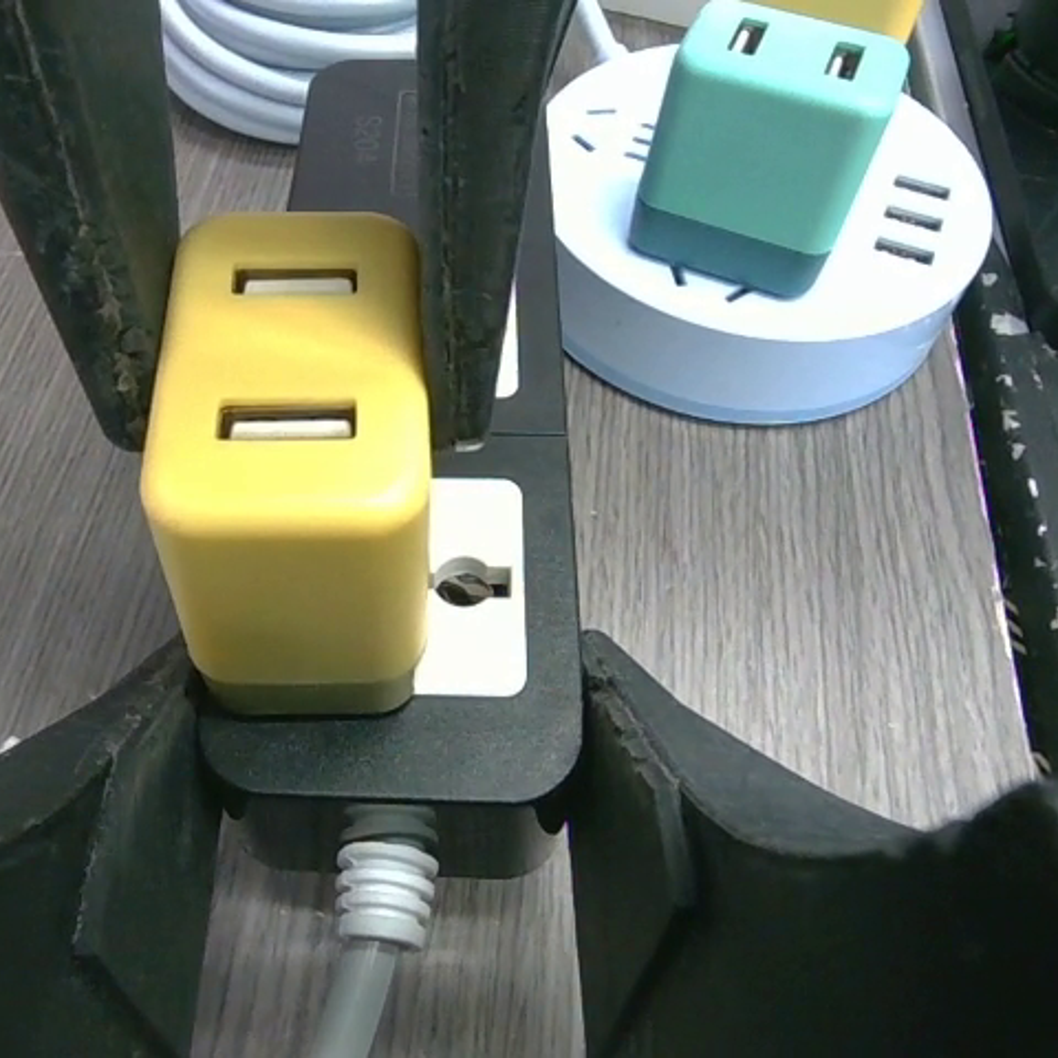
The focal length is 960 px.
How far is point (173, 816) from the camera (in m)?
0.110
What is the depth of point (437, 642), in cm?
12.1
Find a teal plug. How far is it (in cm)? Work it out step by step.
Position in the image: (759, 131)
Endpoints: (661, 102), (866, 171)
Size in the image = sqrt((866 - 661)**2 + (171 - 102)**2) = 216 px
Physical size ~ 4.0 cm
Distance = focal length * physical size / size in the image = 960 * 4.0 / 216 = 17.8 cm
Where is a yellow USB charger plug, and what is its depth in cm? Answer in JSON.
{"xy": [285, 474], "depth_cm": 8.2}
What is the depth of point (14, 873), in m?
0.066
